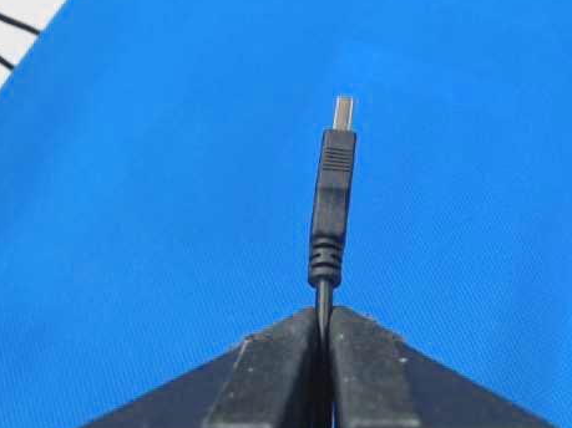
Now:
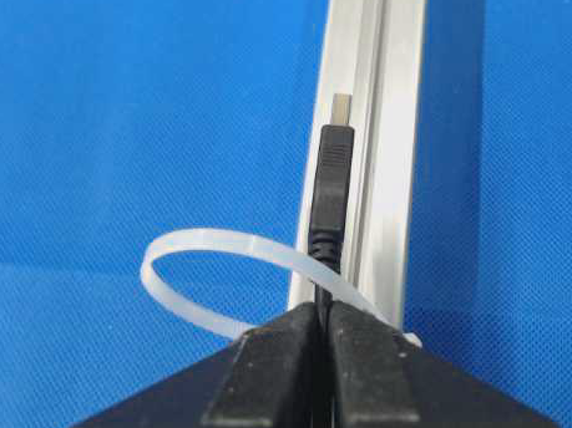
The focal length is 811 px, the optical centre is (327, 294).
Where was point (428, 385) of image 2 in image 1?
on the gripper
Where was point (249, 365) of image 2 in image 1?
on the gripper
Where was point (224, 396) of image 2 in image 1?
on the gripper
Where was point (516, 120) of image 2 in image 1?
out of view
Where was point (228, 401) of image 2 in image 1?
on the gripper
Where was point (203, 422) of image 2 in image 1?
on the gripper
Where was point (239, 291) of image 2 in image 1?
out of view
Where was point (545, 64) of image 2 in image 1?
out of view
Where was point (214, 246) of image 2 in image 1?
out of view
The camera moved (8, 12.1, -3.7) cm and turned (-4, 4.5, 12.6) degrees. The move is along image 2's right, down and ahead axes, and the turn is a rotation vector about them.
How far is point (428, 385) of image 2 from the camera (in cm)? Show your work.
Match in image 1: it moves with the camera, so can't triangulate
Depth ≈ 9.6 cm
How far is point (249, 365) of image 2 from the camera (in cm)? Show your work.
Match in image 1: it moves with the camera, so can't triangulate
Depth ≈ 10.7 cm
